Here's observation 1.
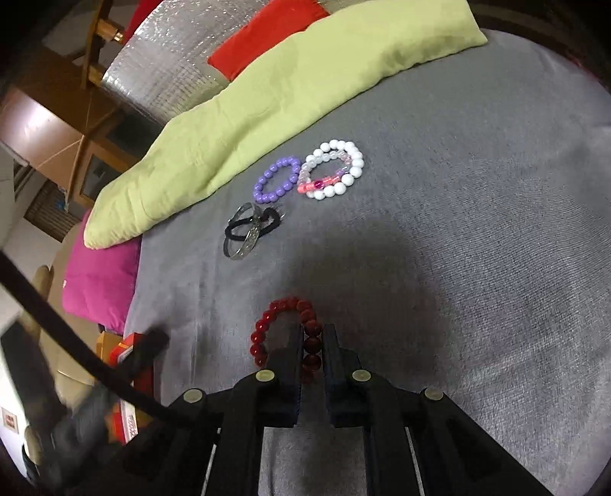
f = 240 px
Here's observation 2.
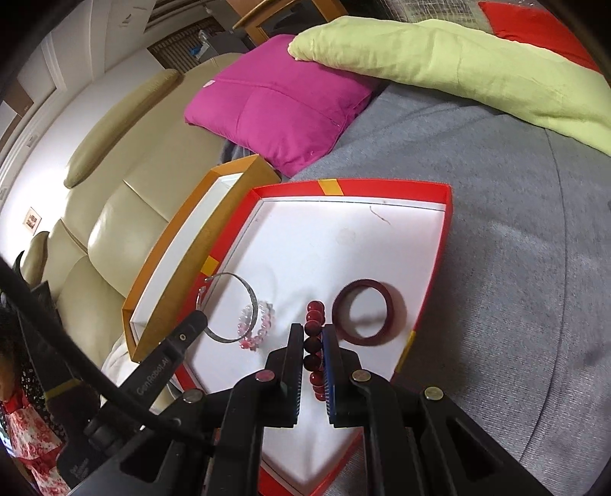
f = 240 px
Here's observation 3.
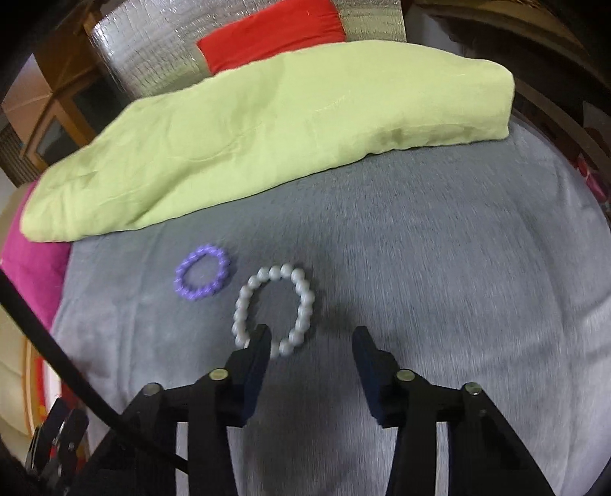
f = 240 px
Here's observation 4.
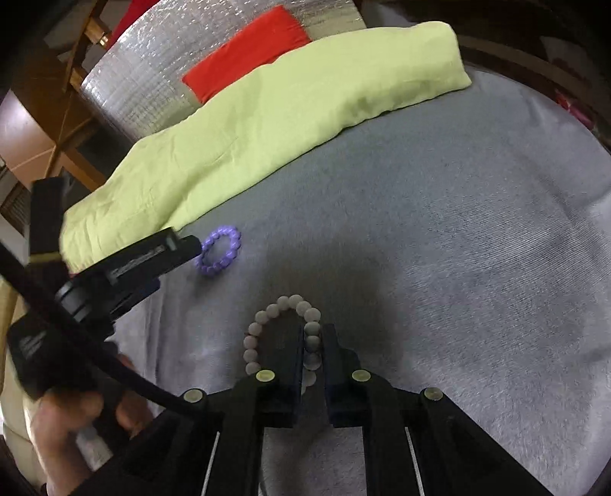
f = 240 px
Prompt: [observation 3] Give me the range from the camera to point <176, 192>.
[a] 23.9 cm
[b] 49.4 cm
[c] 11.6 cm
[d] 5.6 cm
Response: a

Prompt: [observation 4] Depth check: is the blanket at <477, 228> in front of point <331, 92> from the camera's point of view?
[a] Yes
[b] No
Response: a

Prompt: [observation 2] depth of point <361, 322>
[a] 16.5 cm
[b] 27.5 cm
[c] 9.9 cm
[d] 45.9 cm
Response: a

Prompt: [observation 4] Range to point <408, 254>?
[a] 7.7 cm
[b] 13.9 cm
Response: b

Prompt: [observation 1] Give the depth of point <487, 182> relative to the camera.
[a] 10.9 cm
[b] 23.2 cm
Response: a

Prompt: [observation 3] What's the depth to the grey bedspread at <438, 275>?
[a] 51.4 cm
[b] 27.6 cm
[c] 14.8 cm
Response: c

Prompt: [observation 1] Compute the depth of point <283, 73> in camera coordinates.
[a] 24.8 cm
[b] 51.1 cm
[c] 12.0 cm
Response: a

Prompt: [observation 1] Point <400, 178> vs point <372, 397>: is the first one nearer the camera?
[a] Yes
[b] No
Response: b

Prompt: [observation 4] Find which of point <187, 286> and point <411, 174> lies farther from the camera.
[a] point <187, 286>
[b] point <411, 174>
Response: a

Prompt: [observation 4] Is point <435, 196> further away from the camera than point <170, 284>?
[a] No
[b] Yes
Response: a

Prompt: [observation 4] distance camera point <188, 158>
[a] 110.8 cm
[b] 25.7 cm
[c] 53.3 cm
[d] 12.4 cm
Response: b

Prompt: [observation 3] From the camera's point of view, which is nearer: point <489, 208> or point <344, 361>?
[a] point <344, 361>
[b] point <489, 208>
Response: a

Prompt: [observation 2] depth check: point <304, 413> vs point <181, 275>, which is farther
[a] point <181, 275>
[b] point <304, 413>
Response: a

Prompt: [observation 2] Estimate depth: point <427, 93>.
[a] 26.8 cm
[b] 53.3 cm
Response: a

